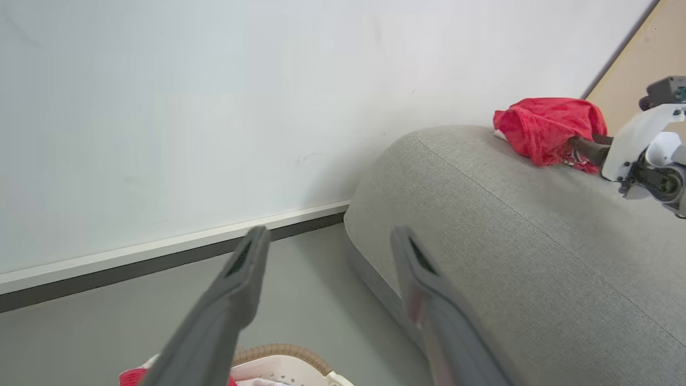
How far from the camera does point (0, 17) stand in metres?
0.224

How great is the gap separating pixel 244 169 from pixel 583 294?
48.0 centimetres

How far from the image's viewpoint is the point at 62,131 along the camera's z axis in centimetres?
29.9

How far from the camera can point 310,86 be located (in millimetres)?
474

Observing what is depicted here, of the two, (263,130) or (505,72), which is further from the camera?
(505,72)

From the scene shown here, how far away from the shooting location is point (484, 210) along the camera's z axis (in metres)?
0.414

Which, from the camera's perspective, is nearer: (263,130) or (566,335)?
(566,335)

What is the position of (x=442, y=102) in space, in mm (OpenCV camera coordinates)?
(235, -214, 745)

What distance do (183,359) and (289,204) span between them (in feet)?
1.867

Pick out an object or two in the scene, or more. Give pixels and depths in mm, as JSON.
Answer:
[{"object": "crumpled red garment", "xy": [544, 127], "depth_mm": 452}, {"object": "white perforated plastic basket", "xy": [313, 370], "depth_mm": 323}, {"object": "light-grey fabric sofa", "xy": [514, 272], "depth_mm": 378}, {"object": "wall", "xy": [111, 98], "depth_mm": 313}]

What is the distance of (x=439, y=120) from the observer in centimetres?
79.1

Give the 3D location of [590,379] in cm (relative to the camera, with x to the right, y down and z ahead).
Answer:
(27.1, 20.4, 32.3)

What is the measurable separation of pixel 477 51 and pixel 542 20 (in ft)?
0.827

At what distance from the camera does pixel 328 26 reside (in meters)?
0.433

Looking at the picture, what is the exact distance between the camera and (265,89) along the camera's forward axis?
42.9 cm

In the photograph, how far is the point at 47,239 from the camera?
0.350m

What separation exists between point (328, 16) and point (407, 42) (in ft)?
0.605

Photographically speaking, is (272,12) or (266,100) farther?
(266,100)
